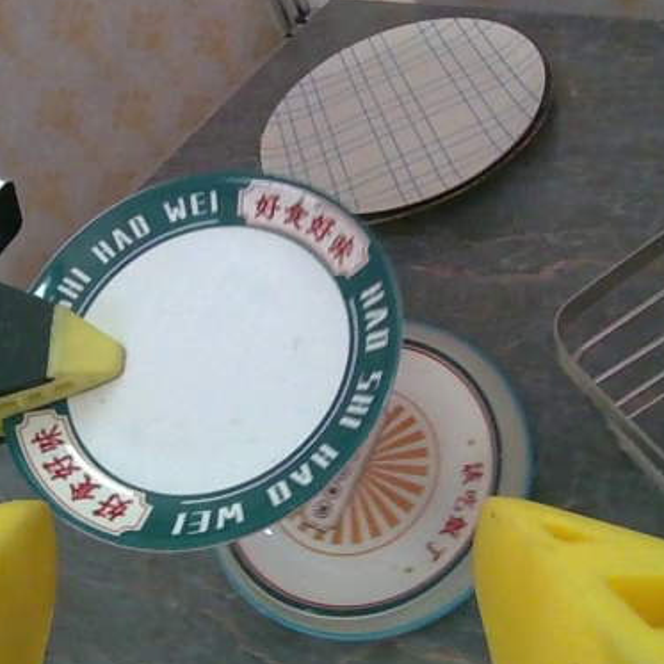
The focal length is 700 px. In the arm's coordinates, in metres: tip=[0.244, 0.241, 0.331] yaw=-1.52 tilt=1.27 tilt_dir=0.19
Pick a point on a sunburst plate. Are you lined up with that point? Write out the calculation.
Sunburst plate: at (433, 508)
Going straight down, the gripper lands: below the image
Offset right in the image ~ -0.026 m
Offset up in the image ~ 0.142 m
Image right, in the arm's axes = (cos(yaw), sin(yaw)) = (cos(-1.52), sin(-1.52)) = (0.051, -0.999)
Image up, in the arm's axes = (-sin(yaw), cos(yaw)) = (0.999, 0.051)
Move = offset right * image right + offset up * image up = -0.026 * (0.051, -0.999) + 0.142 * (0.999, 0.051) = (0.141, 0.033) m
New position = tip + move = (0.244, 0.241) + (0.141, 0.033) = (0.385, 0.274) m
Distance to move = sqrt(0.141**2 + 0.033**2) = 0.145 m
Lined up (within 0.02 m)? 0.145 >= 0.02, so no
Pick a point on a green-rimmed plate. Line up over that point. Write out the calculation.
Green-rimmed plate: at (219, 365)
Going straight down, the gripper lands: below the image
Offset right in the image ~ -0.082 m
Offset up in the image ~ 0.147 m
Image right, in the arm's axes = (cos(yaw), sin(yaw)) = (cos(-1.52), sin(-1.52)) = (0.051, -0.999)
Image up, in the arm's axes = (-sin(yaw), cos(yaw)) = (0.999, 0.051)
Move = offset right * image right + offset up * image up = -0.082 * (0.051, -0.999) + 0.147 * (0.999, 0.051) = (0.143, 0.089) m
New position = tip + move = (0.244, 0.241) + (0.143, 0.089) = (0.387, 0.330) m
Distance to move = sqrt(0.143**2 + 0.089**2) = 0.168 m
Lined up to begin with (within 0.02 m)? 0.168 >= 0.02, so no
